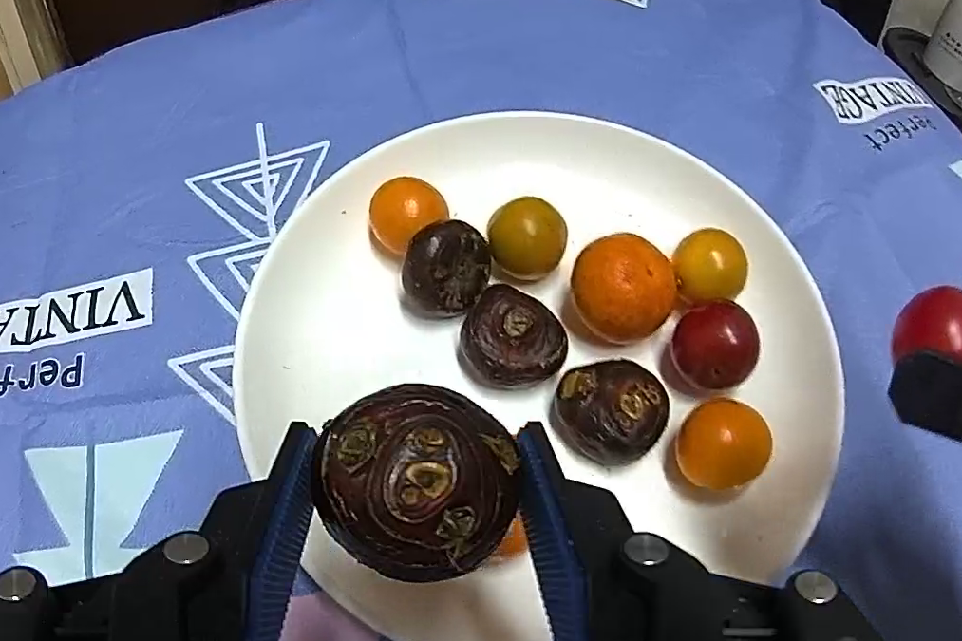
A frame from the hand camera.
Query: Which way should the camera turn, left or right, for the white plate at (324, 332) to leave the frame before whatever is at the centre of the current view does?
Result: right
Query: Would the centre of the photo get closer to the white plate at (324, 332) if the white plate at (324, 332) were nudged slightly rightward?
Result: yes
